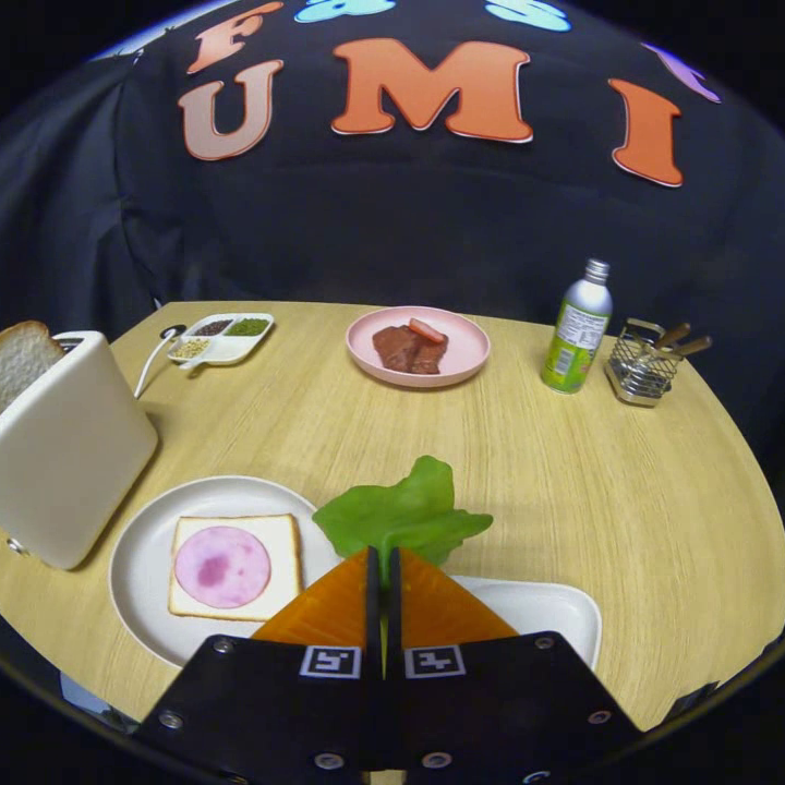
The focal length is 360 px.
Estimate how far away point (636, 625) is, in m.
0.188
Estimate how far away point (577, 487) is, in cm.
31.9
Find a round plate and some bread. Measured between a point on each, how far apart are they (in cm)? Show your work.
Round plate: pixel (470, 345), depth: about 51.8 cm
Bread: pixel (272, 527), depth: about 25.5 cm
Gap in the image plane: about 30.4 cm
Depth gap = 51.8 - 25.5 = 26.3 cm
Total distance = sqrt(gap in the image plane^2 + depth gap^2) = sqrt(30.4^2 + 26.3^2) = 40.2 cm
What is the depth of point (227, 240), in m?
0.730
